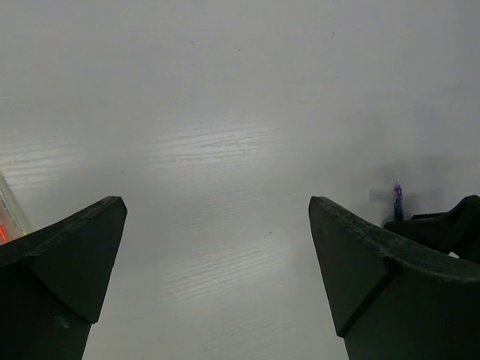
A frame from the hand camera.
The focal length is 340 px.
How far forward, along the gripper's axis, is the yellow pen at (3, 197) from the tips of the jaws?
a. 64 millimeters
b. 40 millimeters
a
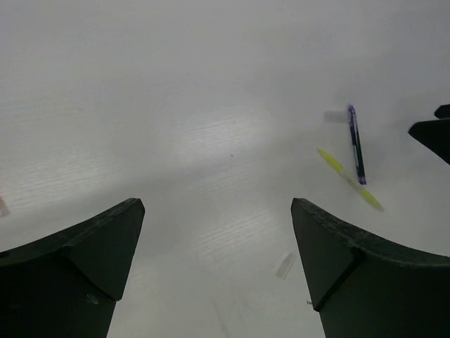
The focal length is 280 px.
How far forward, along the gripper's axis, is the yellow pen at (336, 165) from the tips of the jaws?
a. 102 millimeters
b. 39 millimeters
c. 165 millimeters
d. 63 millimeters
c
